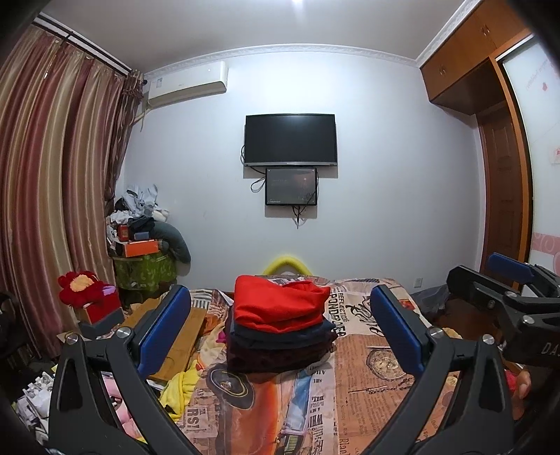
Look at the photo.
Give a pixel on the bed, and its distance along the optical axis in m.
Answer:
(368, 368), 0.43 m
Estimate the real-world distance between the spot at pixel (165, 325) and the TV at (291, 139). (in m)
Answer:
1.66 m
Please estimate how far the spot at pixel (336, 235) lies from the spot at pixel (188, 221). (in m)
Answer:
1.24 m
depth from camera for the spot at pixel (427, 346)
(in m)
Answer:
0.06 m
